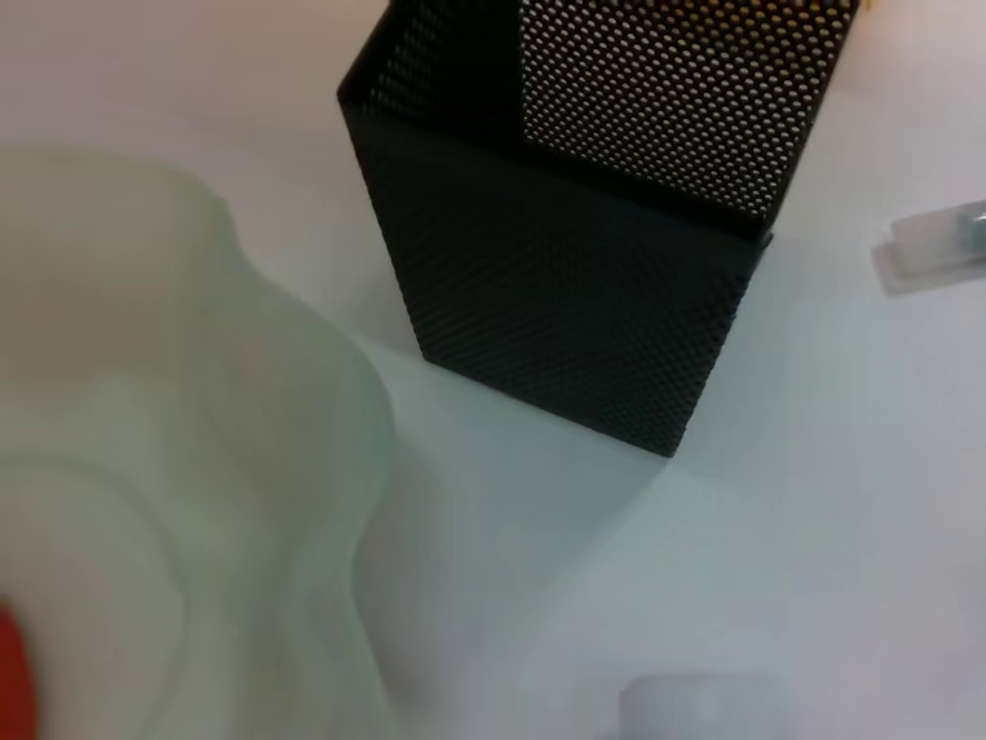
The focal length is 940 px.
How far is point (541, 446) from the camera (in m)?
0.245
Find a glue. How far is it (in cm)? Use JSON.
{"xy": [940, 248], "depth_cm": 25.6}
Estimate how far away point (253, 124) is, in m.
0.290
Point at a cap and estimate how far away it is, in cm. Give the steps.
Location: (701, 711)
Opposite edges: (620, 706), (791, 706)
Apparent span = 791 − 620 = 171 px
True span ≈ 3.9 cm
Depth = focal length × true span / apparent span = 940 × 3.9 / 171 = 21.4 cm
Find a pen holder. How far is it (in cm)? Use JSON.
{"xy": [586, 232], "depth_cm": 15.8}
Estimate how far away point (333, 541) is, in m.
0.204
